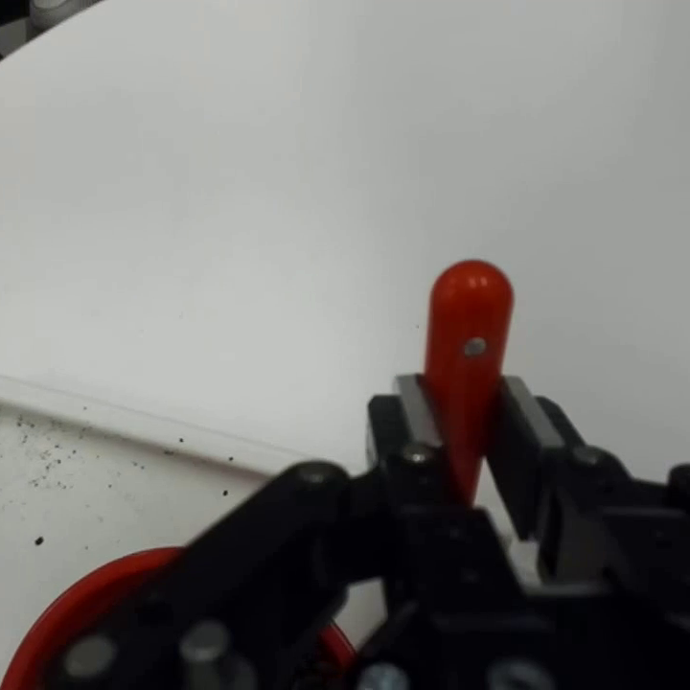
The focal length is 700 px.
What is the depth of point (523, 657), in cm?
7.5
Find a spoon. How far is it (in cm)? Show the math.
Pixel: (470, 317)
Endpoints: (423, 372), (498, 384)
Apparent span = √((498 - 423)² + (384 - 372)²) = 76 px
True span ≈ 1.7 cm
Depth = focal length × true span / apparent span = 700 × 1.7 / 76 = 15.7 cm
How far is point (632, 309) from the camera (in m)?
0.319
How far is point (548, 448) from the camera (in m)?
0.133
